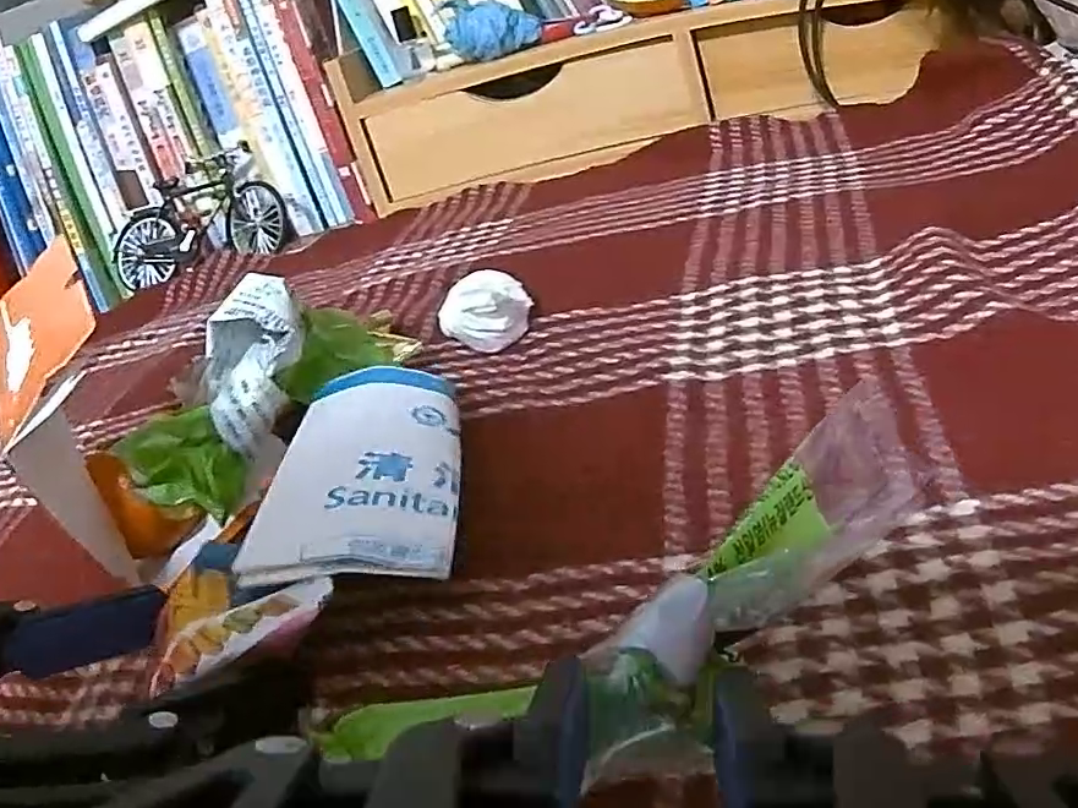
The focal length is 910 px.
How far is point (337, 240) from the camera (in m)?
0.603
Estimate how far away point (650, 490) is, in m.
0.269
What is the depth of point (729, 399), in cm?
29.8
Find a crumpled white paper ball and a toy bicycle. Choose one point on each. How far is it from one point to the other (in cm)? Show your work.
Crumpled white paper ball: at (485, 310), depth ≈ 35.8 cm
Toy bicycle: at (198, 228), depth ≈ 66.4 cm
Difference in the image plane ≈ 32.8 cm
Depth difference = 66.4 − 35.8 = 30.6 cm
Total distance = √(difference in the image plane² + depth difference²) = √(32.8² + 30.6²) = 44.9 cm
